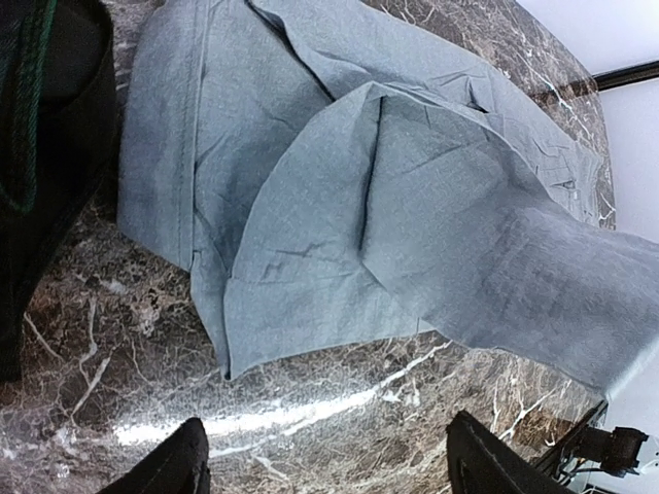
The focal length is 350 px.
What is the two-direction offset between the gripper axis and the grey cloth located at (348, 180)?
It's 1.4 cm to the right and 3.7 cm up in the gripper's frame.
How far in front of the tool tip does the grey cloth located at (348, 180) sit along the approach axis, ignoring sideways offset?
Roughly 15.4 cm.
